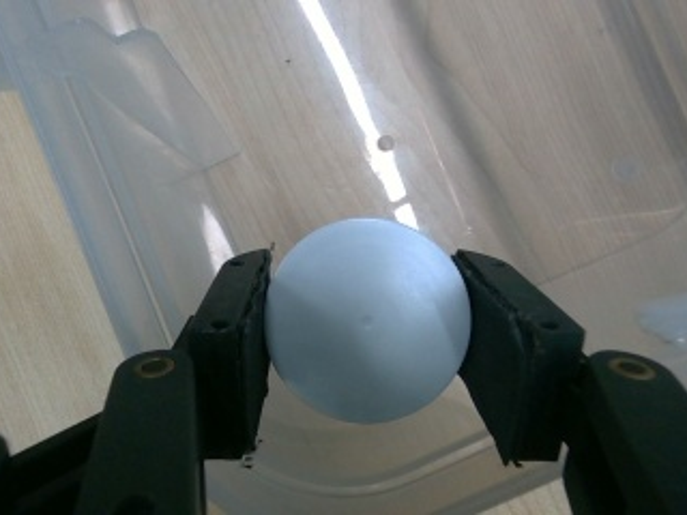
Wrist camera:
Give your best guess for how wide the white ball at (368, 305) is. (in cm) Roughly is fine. That'd be about 4cm.
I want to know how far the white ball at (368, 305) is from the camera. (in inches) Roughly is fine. About 3in.
